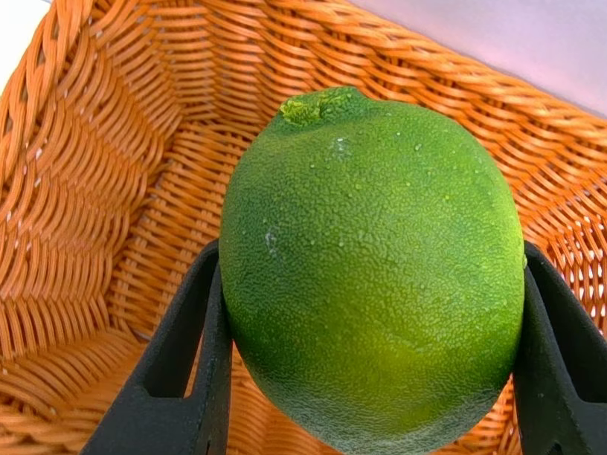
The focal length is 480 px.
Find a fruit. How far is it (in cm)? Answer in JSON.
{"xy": [373, 235], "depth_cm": 8.4}
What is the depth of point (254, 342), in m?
0.10
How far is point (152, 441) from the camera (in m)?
0.07
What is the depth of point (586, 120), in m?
0.21
